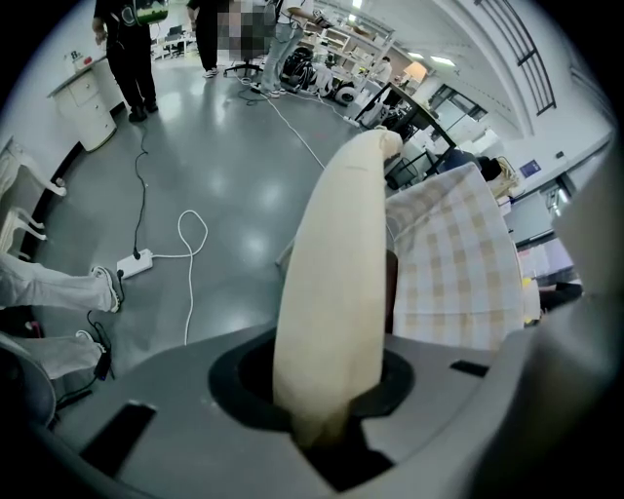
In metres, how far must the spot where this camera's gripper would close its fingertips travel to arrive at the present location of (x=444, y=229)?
0.454

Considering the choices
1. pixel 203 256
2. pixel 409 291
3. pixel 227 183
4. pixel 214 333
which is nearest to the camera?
pixel 409 291

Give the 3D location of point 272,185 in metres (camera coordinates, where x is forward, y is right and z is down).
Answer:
(0.866, -0.231, -0.402)

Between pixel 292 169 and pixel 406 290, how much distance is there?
3.249 ft

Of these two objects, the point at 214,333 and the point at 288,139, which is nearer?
the point at 214,333

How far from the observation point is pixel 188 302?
0.538 meters

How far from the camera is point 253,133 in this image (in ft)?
3.148

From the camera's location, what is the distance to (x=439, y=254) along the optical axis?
341 mm

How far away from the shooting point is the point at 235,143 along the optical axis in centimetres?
87.2

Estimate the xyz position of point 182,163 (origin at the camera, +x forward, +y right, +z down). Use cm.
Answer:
(69.9, -82.4, -56.5)

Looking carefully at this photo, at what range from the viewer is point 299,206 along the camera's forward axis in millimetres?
887

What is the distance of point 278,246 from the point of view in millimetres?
764

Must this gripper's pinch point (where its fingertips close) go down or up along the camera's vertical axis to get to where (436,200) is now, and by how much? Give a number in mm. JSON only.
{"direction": "up", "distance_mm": 210}

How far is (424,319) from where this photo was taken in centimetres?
34.2

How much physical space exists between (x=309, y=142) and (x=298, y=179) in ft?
1.633

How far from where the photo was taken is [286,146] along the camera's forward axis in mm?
1018

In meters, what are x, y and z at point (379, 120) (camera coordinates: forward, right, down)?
(1.527, 0.972, -1.791)

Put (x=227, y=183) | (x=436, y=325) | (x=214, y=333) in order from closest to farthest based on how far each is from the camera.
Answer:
(x=436, y=325)
(x=214, y=333)
(x=227, y=183)

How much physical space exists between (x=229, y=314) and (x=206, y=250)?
0.322m

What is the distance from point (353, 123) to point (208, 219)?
206.6 cm

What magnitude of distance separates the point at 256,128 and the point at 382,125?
69.00 inches

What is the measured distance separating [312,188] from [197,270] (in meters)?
0.842

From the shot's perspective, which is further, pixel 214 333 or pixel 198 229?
pixel 198 229

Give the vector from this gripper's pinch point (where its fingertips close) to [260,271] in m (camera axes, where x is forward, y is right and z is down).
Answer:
(0.585, -0.245, 0.053)

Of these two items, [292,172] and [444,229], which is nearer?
[444,229]

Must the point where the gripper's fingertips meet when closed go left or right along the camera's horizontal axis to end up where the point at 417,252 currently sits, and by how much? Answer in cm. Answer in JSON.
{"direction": "right", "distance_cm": 34.9}

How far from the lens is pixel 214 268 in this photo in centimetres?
62.4
